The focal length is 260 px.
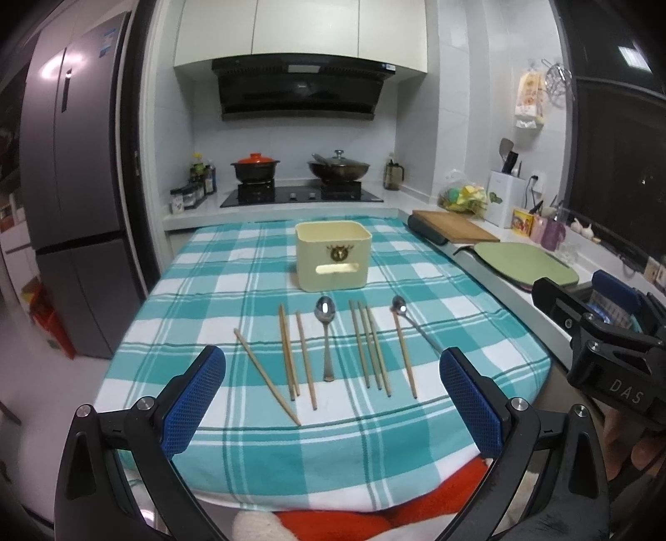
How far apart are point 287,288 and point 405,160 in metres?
1.198

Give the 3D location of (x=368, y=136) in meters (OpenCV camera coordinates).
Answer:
(0.233, -0.871, 1.429)

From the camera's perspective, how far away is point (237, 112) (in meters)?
1.137

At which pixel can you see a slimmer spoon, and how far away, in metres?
(410, 323), 0.490 metres

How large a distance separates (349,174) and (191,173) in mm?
846

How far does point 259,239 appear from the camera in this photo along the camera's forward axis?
2.779 ft

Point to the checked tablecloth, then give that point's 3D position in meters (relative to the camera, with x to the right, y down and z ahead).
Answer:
(208, 271), at (-0.331, -0.012, 0.643)

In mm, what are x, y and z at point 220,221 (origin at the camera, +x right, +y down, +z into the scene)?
(-446, -221, 959)

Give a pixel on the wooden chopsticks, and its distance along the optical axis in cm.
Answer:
(287, 352), 41.2 cm

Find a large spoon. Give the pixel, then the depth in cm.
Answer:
(326, 333), 45.5 cm

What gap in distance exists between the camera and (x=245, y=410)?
30.3 cm

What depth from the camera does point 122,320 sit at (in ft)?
3.249

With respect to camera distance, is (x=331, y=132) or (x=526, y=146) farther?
(x=331, y=132)

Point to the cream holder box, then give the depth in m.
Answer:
[333, 256], 0.543 m

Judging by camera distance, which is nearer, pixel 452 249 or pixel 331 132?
pixel 452 249

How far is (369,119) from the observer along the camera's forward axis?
4.366 ft

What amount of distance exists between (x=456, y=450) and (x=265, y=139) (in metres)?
1.593

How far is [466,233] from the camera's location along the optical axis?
767mm

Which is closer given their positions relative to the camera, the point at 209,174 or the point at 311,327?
the point at 311,327

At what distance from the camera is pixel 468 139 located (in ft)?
3.423

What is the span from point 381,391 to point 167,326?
1.389 ft

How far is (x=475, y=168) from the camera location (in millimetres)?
1053
